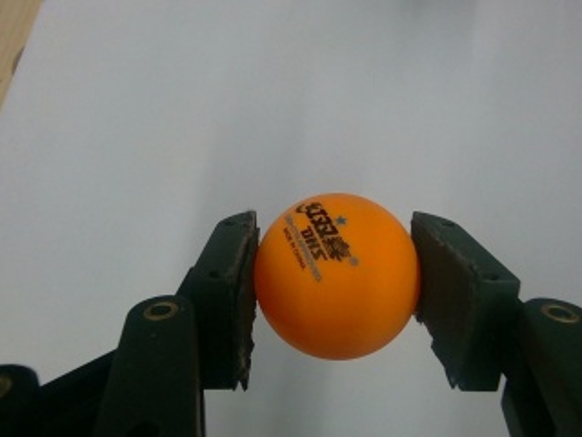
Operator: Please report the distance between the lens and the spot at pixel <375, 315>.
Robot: The spot at pixel <375, 315> is at a depth of 75 millimetres.
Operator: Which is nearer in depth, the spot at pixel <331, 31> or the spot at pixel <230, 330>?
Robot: Weighing the spot at pixel <331, 31> against the spot at pixel <230, 330> for camera distance, the nearer is the spot at pixel <230, 330>.
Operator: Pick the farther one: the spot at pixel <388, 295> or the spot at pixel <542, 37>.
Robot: Comparing the spot at pixel <542, 37> and the spot at pixel <388, 295>, the more distant object is the spot at pixel <542, 37>.
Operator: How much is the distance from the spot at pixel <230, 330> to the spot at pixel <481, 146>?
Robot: As the crow flies, the spot at pixel <230, 330> to the spot at pixel <481, 146> is 232 millimetres.
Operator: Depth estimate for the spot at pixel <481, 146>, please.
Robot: The spot at pixel <481, 146> lies at roughly 247 millimetres from the camera.
